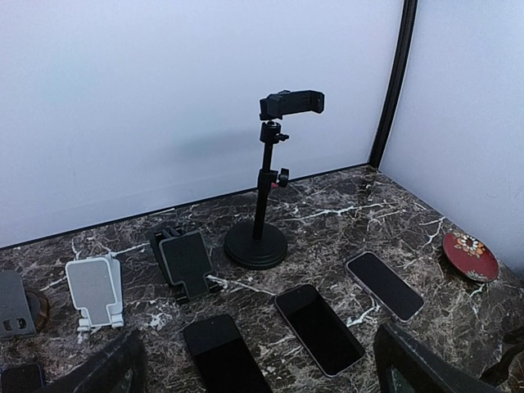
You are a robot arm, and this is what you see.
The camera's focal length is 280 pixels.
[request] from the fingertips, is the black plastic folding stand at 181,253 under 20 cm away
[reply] No.
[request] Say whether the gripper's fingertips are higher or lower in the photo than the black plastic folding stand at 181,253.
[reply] Lower.
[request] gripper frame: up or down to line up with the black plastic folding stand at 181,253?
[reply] Down.
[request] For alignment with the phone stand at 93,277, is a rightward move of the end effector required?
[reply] No.
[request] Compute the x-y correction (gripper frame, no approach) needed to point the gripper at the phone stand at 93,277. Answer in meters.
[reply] 0.219 m left, 0.141 m down.
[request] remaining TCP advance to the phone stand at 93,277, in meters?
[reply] 0.187 m.
